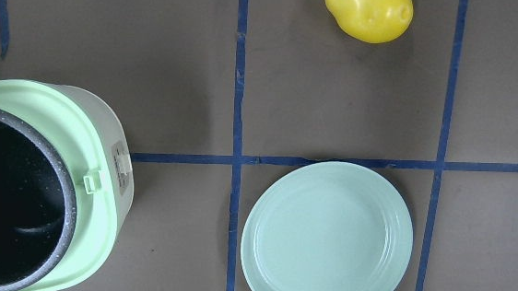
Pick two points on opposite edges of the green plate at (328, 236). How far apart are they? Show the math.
True size: about 20.4 cm
Edge pixels: (241, 244), (412, 244)
Apparent size = 412 - 241 = 171 px
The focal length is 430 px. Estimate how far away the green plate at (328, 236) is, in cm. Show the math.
Distance = focal length * true size / apparent size = 430 * 20.4 / 171 = 51.3 cm
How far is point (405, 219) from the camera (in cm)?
49.7
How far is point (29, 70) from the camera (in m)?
0.444
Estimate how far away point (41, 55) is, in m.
0.442
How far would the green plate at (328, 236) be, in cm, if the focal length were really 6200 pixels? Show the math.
Distance = focal length * true size / apparent size = 6200 * 20.4 / 171 = 739.6 cm
